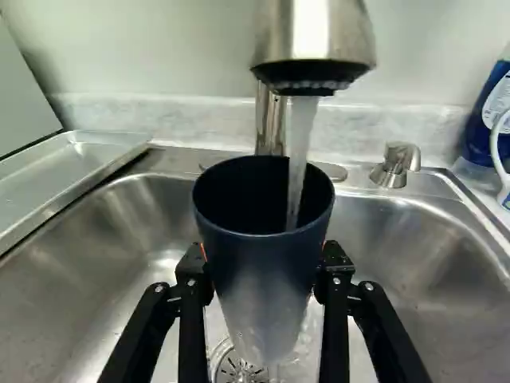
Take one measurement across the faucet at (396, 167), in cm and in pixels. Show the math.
Physical size ~ 6.8 cm
Edge pixels: (386, 187), (410, 144)
Size in pixels = sqrt((410 - 386)**2 + (187 - 144)**2) = 49 px
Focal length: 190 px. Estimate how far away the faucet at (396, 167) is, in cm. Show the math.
Distance from the camera = focal length * physical size / size in pixels = 190 * 6.8 / 49 = 26.4 cm
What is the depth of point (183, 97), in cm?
37.4
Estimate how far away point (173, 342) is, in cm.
31.6
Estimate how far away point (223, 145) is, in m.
0.407
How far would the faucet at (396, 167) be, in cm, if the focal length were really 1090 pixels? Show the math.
Distance from the camera = focal length * physical size / size in pixels = 1090 * 6.8 / 49 = 151.3 cm
